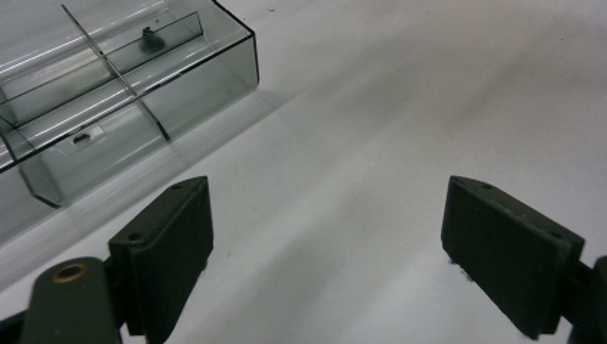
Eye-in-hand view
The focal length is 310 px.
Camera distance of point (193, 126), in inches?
approx. 7.2 in

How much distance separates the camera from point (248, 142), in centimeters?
approx. 17.9 cm

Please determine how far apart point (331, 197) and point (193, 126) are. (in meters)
approx. 0.091 m

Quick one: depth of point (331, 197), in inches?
approx. 6.5 in

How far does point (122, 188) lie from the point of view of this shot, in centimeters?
approx. 16.4 cm

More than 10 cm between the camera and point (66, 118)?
yes

